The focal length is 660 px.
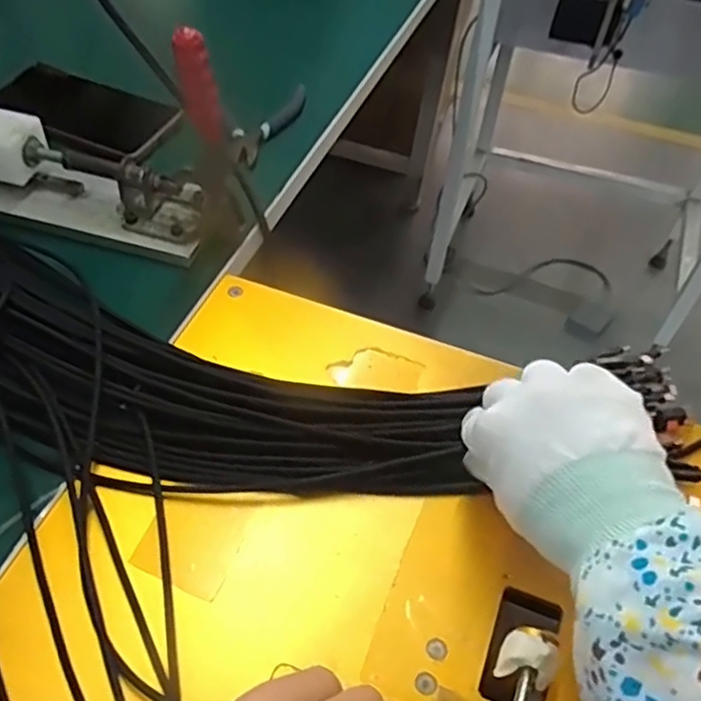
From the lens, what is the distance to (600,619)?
0.237m

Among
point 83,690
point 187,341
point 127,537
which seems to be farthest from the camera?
point 187,341

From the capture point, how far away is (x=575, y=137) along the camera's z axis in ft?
7.595

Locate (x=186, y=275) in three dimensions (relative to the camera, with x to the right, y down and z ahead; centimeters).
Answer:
(-11.6, -5.0, 47.2)

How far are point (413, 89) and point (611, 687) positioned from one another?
154.8 centimetres

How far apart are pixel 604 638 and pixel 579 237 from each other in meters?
1.663

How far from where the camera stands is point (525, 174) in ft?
5.703

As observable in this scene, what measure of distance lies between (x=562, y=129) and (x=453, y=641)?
226.4 centimetres

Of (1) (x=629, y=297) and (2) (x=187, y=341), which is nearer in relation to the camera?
(2) (x=187, y=341)

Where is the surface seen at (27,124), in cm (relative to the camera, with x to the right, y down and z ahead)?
(-22.9, -15.6, 48.3)

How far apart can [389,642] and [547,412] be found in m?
0.132

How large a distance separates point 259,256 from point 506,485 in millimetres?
1546

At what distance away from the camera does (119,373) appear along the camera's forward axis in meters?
0.387

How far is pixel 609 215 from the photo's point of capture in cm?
175.7

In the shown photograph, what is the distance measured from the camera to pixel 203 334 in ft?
1.417

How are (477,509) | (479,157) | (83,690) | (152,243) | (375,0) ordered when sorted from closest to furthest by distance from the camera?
1. (83,690)
2. (477,509)
3. (152,243)
4. (375,0)
5. (479,157)

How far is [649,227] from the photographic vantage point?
1.739 m

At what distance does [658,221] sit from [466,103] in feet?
2.389

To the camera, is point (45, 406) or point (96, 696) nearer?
point (96, 696)

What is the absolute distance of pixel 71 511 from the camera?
325 millimetres

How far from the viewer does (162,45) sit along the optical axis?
5.372 feet

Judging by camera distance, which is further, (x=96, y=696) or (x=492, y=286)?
(x=492, y=286)

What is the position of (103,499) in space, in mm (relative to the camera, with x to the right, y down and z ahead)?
(-131, 80, 336)
